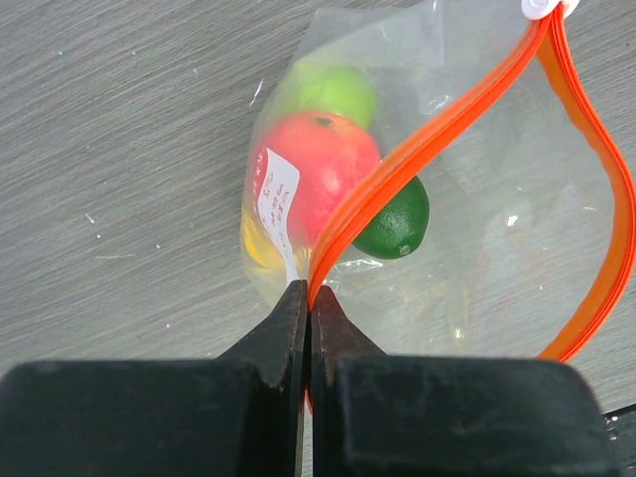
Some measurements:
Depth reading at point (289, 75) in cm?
34.0 centimeters

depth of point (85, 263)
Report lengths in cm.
37.6 centimeters

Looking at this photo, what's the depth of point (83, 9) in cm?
35.2 centimeters

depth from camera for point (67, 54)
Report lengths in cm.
35.7 centimeters

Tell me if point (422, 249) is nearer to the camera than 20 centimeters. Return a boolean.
false

